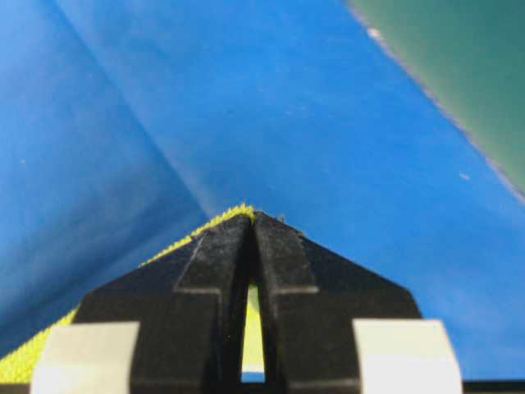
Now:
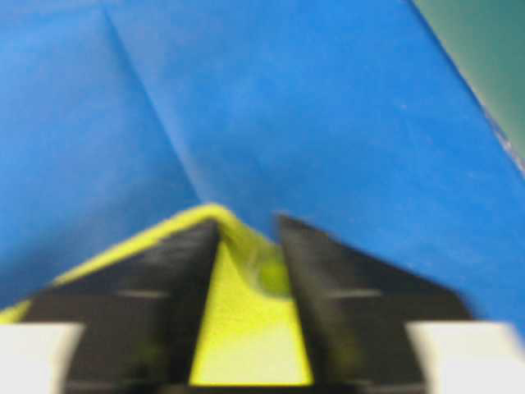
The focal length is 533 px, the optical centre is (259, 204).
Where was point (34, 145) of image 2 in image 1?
out of view
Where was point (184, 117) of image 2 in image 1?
[75, 22]
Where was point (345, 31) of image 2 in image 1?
out of view
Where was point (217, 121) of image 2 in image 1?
[104, 22]
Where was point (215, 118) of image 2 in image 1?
[101, 19]
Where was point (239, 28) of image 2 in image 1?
out of view
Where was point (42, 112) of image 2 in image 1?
out of view
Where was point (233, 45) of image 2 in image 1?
out of view
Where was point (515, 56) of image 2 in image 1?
out of view
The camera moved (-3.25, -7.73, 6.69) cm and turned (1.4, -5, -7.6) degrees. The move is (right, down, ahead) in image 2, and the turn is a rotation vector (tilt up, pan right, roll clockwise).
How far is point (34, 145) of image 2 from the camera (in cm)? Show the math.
Same point in image 1: out of view, so can't triangulate
Depth ≈ 29.4 cm
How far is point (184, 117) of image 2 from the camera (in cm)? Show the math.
Same point in image 1: (75, 22)
Lens distortion: small
Corrected for the turn = (75, 22) rotated by (-1.4, 5, 7.6) degrees = (151, 22)
Disparity in y = 22 − 117 = -95 px
Pixels from centre = 22 − 204 = -182 px
Depth = (focal length × move down − pixels from centre × move ahead) / disparity = (533 × (-7.73) − (-182) × 6.69) / (-95) = (-4120.09 − (-1217.58)) / (-95) = -2902.51 / (-95) = 30.6 cm
